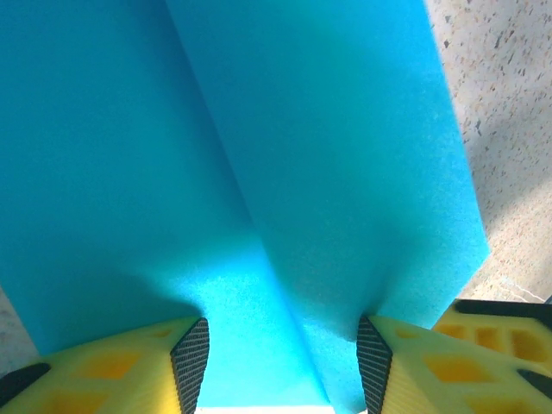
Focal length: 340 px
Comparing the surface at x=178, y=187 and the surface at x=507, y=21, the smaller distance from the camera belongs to the surface at x=178, y=187.
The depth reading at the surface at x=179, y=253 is 7.6 cm.
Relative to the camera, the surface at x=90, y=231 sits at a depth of 6.4 cm.
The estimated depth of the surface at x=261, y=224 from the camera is 8.3 cm.
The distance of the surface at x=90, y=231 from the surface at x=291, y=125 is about 4.6 cm.
